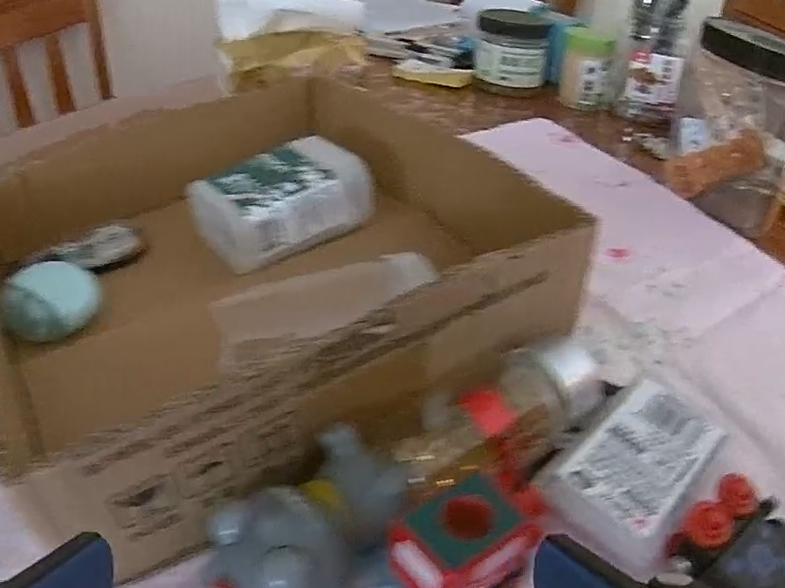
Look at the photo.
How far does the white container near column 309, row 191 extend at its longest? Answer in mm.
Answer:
Approx. 99 mm.
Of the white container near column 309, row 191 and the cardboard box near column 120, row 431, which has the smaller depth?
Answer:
The cardboard box.
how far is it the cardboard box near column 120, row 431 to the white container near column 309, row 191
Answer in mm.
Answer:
Approx. 189 mm.
